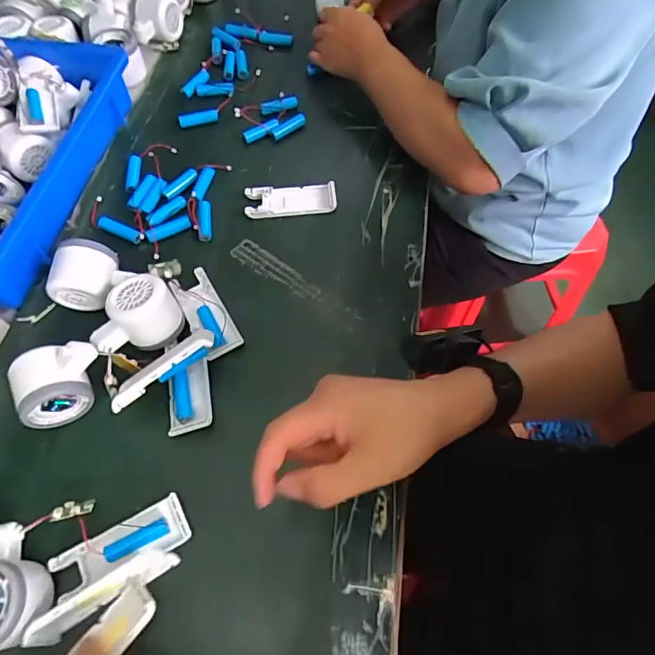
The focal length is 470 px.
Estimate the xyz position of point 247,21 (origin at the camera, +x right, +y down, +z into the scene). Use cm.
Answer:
(-11.9, -45.5, 69.5)

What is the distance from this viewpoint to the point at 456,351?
1.235ft

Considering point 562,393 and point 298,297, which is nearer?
point 562,393

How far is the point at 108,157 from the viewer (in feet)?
1.960

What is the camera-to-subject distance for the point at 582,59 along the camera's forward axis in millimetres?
424

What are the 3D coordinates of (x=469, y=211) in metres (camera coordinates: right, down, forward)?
(0.212, -0.174, 0.698)

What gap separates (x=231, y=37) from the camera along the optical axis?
711 millimetres

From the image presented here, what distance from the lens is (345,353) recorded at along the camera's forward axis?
457mm

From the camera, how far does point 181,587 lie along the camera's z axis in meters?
0.365

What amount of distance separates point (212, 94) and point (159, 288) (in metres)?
0.354

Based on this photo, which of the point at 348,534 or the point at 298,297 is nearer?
the point at 348,534

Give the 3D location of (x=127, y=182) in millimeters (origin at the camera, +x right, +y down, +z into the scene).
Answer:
(-242, -175, 565)

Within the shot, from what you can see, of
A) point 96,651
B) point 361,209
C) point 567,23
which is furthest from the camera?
point 361,209

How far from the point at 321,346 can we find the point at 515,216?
1.321ft

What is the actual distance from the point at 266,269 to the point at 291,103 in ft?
0.874

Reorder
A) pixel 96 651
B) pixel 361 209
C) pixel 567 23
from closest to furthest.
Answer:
pixel 96 651 → pixel 567 23 → pixel 361 209

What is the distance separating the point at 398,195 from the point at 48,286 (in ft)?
1.267

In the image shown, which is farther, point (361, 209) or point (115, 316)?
point (361, 209)

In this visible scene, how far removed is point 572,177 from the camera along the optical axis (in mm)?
624

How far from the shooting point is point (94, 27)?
69.3 centimetres

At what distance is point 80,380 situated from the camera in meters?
0.411

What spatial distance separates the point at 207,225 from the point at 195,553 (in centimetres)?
33.5

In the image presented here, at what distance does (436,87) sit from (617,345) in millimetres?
316
